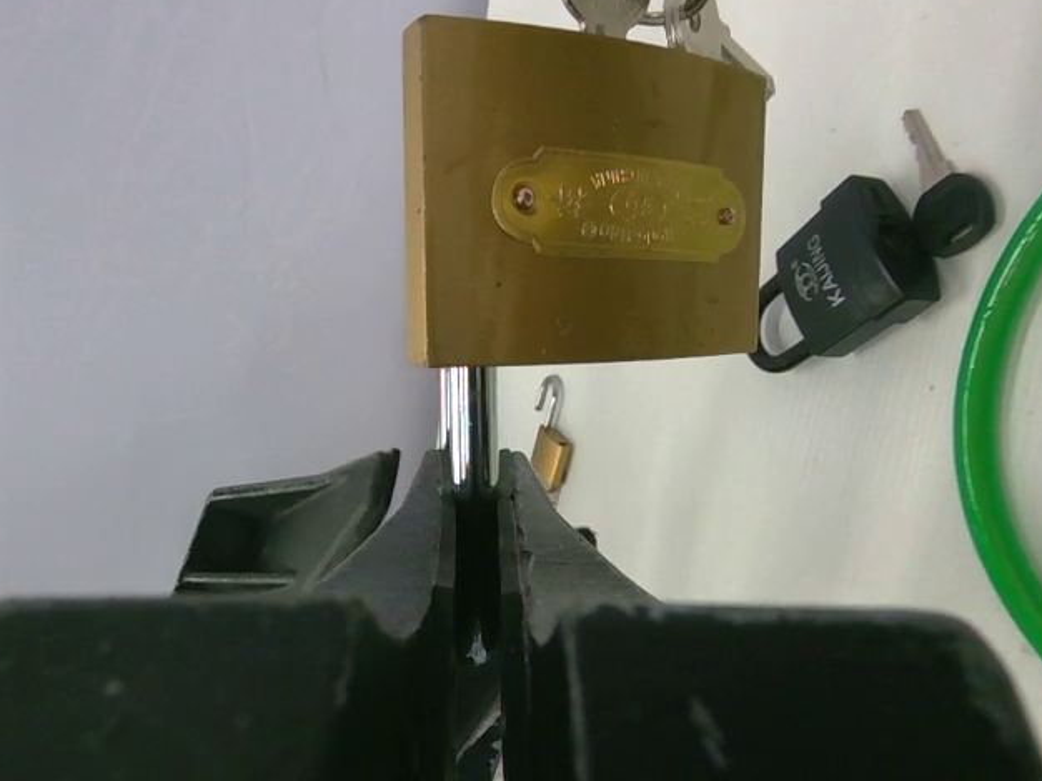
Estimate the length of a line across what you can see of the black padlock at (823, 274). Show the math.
True span ≈ 5.2 cm
Edges: (799, 230), (861, 344)
Apparent span = √((861 - 799)² + (344 - 230)²) = 130 px
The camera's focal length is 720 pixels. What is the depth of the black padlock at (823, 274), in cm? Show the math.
Depth = focal length · true span / apparent span = 720 · 5.2 / 130 = 28.8 cm
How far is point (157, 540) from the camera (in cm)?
69.8
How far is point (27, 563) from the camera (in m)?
0.656
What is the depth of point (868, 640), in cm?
3.3
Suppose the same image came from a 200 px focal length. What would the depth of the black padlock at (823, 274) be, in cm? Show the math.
Depth = focal length · true span / apparent span = 200 · 5.2 / 130 = 8.0 cm
